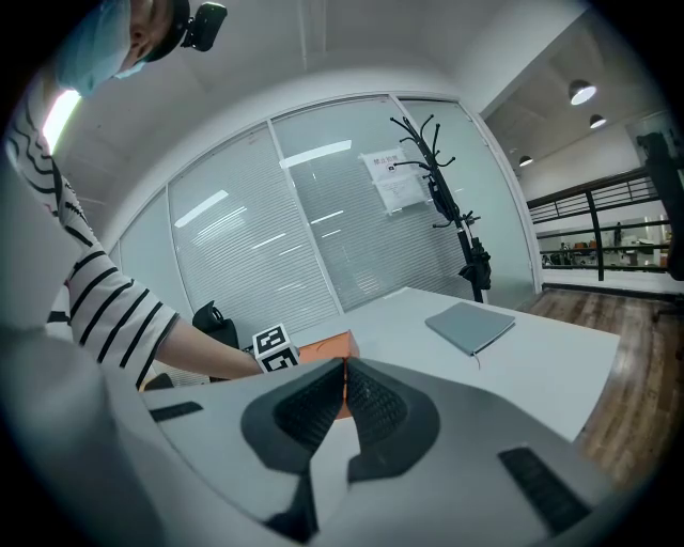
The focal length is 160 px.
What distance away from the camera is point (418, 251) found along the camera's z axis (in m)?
1.05

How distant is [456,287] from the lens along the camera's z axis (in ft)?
3.49

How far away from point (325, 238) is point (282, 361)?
86.5 cm

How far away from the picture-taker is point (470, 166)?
108.5 centimetres

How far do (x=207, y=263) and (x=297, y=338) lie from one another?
2.861 ft

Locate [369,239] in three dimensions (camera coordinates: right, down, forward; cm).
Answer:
(16.9, -23.6, 103.3)

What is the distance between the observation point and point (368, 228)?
1031 mm

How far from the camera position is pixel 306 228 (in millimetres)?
1003

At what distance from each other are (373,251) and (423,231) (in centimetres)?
40.0

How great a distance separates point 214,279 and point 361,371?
1316mm

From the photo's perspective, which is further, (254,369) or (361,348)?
(361,348)

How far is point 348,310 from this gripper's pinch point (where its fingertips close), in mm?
950

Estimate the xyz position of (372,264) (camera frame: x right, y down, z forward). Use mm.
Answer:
(189, -75, 1038)

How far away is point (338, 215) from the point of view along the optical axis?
1.02 metres

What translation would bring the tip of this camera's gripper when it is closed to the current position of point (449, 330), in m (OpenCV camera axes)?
(0.293, 0.095, 0.272)

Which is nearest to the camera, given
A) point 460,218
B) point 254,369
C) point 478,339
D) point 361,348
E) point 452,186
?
point 254,369

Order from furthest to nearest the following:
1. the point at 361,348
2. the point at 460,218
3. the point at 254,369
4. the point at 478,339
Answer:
the point at 460,218 → the point at 361,348 → the point at 478,339 → the point at 254,369

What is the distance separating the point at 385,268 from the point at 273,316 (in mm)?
811

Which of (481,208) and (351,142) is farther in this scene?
(481,208)

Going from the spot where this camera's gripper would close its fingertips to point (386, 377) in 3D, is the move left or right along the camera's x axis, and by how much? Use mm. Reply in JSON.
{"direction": "right", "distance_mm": 28}

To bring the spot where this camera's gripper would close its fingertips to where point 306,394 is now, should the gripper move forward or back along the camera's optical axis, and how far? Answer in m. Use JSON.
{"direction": "back", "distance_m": 0.044}

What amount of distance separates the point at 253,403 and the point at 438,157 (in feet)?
5.56

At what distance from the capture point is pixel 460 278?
1.06m

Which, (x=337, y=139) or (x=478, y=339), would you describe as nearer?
(x=478, y=339)

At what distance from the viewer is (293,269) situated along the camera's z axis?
100.9 centimetres

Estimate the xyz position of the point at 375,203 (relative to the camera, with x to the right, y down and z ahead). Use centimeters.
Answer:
(21.8, -49.1, 102.8)

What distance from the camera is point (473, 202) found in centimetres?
109.5
